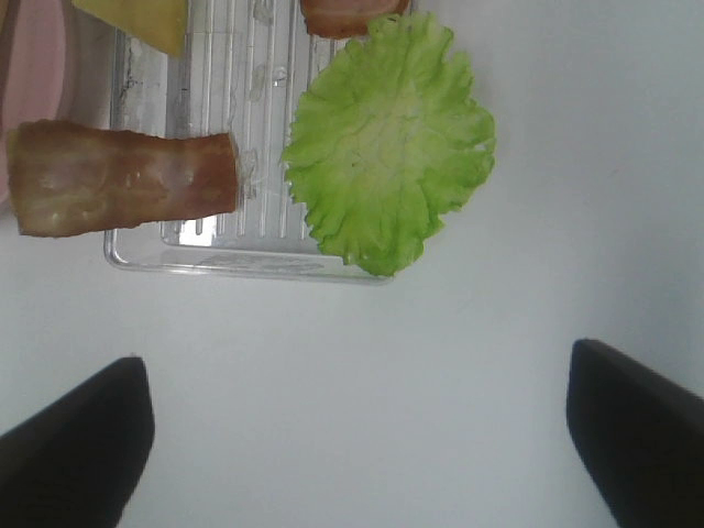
Q1. With the origin at the lettuce at column 389, row 151 and x increasing to the right in the image, is the cheese slice at column 157, row 22's x coordinate positive or negative?
A1. Negative.

Q2. If a level laser beam moves downward across the image from its top, which of the lettuce at column 389, row 151 or the cheese slice at column 157, row 22 does it cross first?
A2. The cheese slice.

Q3. If the camera image were flipped horizontally, on which side of the lettuce at column 389, row 151 would the cheese slice at column 157, row 22 appear, left or right?
A3. Right.

